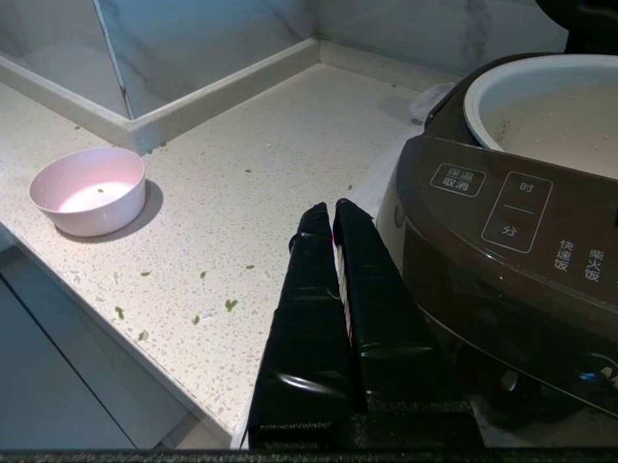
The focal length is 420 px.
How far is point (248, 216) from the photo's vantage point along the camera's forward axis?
0.47 metres

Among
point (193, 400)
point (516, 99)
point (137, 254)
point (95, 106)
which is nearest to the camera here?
point (193, 400)

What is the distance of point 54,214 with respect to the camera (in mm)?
420

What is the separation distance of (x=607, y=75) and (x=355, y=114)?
0.34 metres

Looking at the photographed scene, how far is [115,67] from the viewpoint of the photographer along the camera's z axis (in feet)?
1.65

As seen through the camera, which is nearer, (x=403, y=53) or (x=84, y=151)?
(x=84, y=151)

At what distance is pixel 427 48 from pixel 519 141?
0.36 metres

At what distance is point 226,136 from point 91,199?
0.20 m

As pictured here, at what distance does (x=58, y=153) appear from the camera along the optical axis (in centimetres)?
56.8

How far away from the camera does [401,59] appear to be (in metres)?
0.71

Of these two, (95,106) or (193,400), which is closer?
(193,400)

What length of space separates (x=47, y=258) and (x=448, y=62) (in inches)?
24.45

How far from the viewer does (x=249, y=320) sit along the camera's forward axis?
373 millimetres

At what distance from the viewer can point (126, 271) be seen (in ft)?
1.37

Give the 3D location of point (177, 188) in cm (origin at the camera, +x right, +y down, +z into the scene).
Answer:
(-16.2, -5.3, 51.5)

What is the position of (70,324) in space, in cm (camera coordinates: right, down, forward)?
(-36.2, 14.2, 63.1)

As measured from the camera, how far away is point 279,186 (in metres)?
0.52
